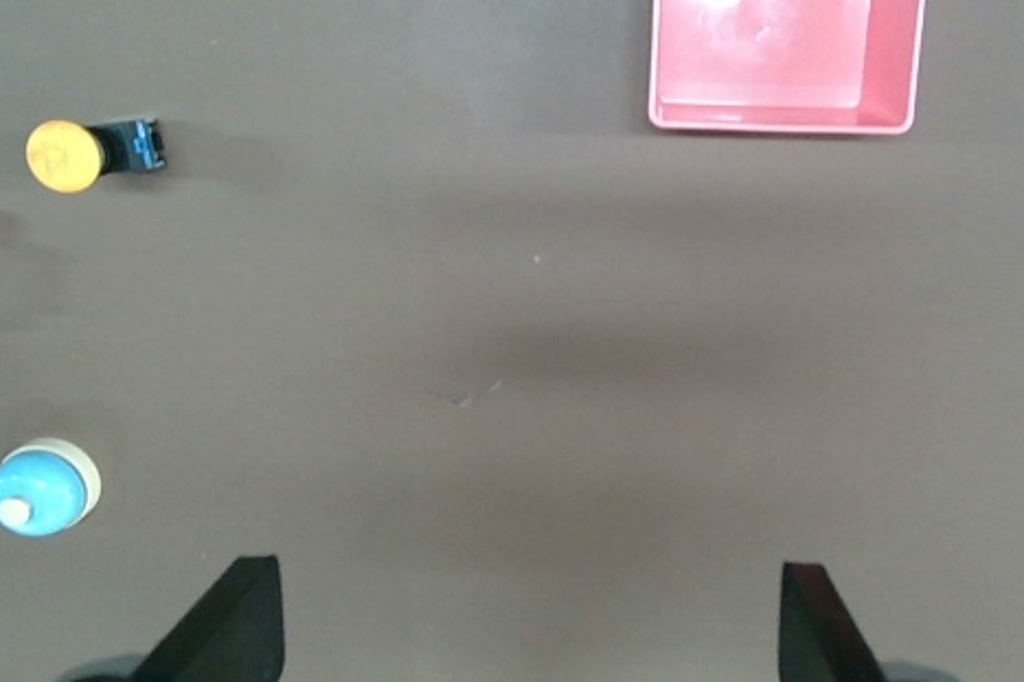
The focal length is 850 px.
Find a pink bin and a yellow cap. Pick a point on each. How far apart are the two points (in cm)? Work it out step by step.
Pink bin: pixel (788, 18), depth ~ 50.9 cm
Yellow cap: pixel (60, 152), depth ~ 45.4 cm
Difference across the image ~ 41.4 cm
Depth difference = 50.9 - 45.4 = 5.5 cm
Distance = sqrt(difference across the image**2 + depth difference**2) = sqrt(41.4**2 + 5.5**2) = 41.8 cm
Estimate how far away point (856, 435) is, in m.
0.578
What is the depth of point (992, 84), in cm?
52.3
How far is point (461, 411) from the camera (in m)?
0.572
